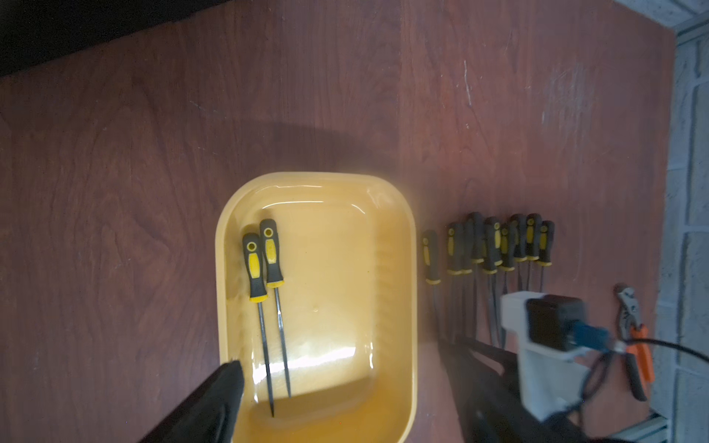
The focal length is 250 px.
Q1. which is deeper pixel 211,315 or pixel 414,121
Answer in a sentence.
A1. My answer is pixel 414,121.

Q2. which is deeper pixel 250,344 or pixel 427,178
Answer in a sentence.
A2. My answer is pixel 427,178.

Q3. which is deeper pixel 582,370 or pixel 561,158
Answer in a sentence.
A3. My answer is pixel 561,158.

